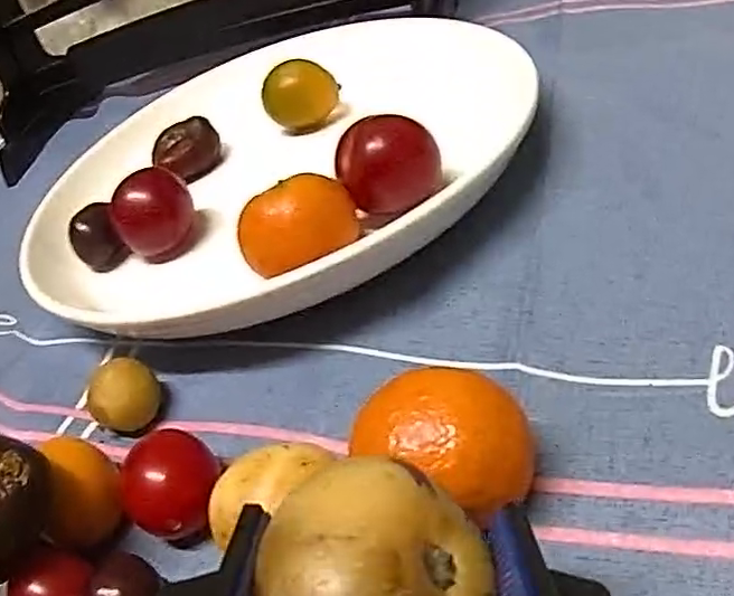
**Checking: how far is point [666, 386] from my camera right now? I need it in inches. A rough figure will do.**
7 in

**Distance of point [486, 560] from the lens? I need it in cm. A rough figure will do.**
11 cm

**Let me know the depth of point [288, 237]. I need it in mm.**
239 mm

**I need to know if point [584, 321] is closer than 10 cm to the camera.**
no

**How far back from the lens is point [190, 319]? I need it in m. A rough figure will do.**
0.22 m

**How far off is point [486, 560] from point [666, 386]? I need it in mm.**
100 mm

